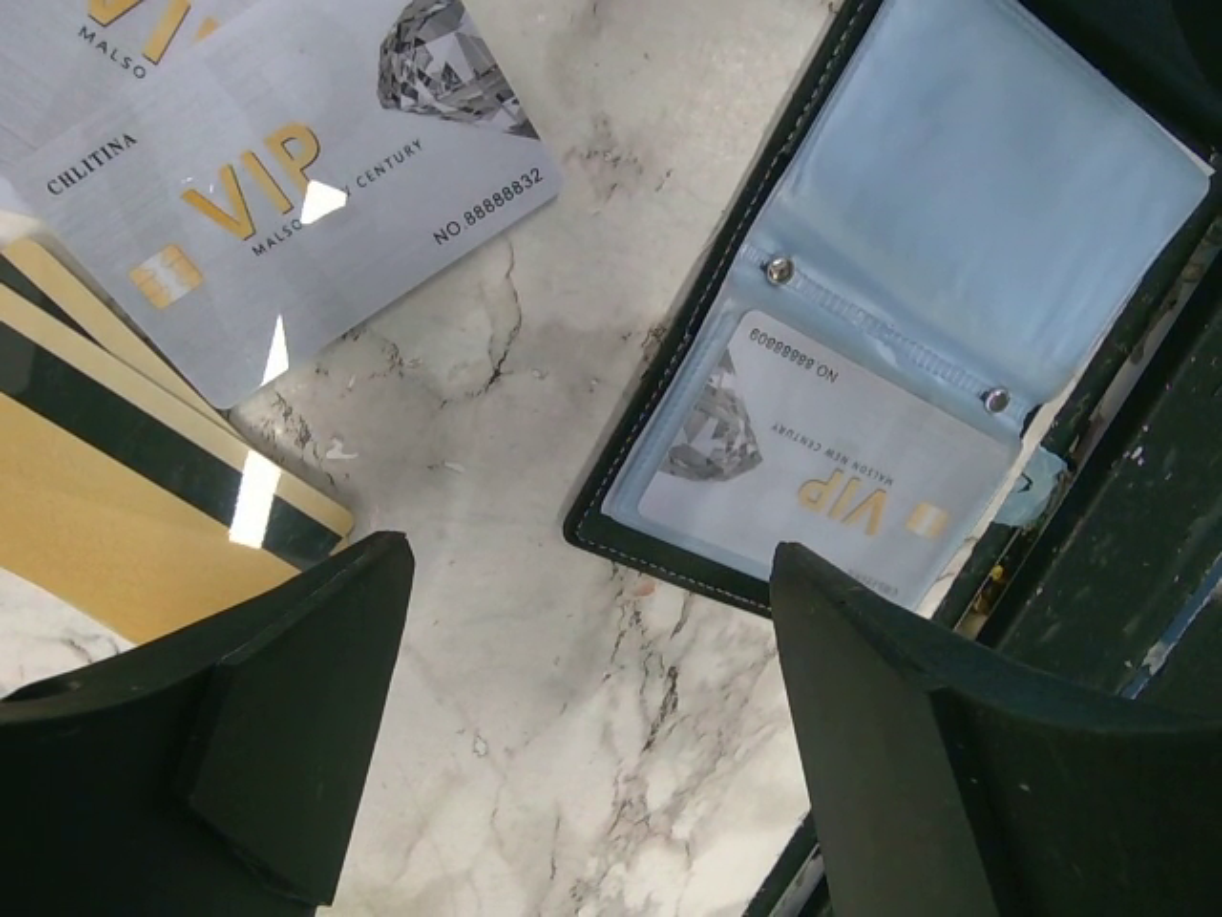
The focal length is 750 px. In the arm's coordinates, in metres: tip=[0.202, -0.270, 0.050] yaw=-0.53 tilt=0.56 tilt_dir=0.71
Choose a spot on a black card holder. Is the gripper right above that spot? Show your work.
Black card holder: at (1165, 77)
Going straight down, the gripper lands at: (560, 493)
Gap right in the picture ~ 0.136 m
Gap up in the picture ~ 0.094 m
Picture right, in the arm's axes = (cos(yaw), sin(yaw)) = (cos(-0.53), sin(-0.53)) = (0.863, -0.506)
Picture up, in the arm's axes = (-sin(yaw), cos(yaw)) = (0.506, 0.863)
Move = gap right * picture right + gap up * picture up = 0.136 * (0.863, -0.506) + 0.094 * (0.506, 0.863) = (0.165, 0.012) m
New position = tip + move = (0.202, -0.270) + (0.165, 0.012) = (0.367, -0.258) m
Length of the move = sqrt(0.165**2 + 0.012**2) = 0.165 m
Lined up (within 0.02 m)? 0.165 >= 0.02, so no
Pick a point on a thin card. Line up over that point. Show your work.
Thin card: at (799, 447)
Going straight down, the gripper lands at: (560, 493)
Gap right in the picture ~ 0.058 m
Gap up in the picture ~ 0.011 m
Picture right, in the arm's axes = (cos(yaw), sin(yaw)) = (cos(-0.53), sin(-0.53)) = (0.863, -0.506)
Picture up, in the arm's axes = (-sin(yaw), cos(yaw)) = (0.506, 0.863)
Move = gap right * picture right + gap up * picture up = 0.058 * (0.863, -0.506) + 0.011 * (0.506, 0.863) = (0.056, -0.020) m
New position = tip + move = (0.202, -0.270) + (0.056, -0.020) = (0.258, -0.290) m
Length of the move = sqrt(0.056**2 + (-0.020)**2) = 0.059 m
Lined up before the move (within 0.02 m)? 0.059 >= 0.02, so no
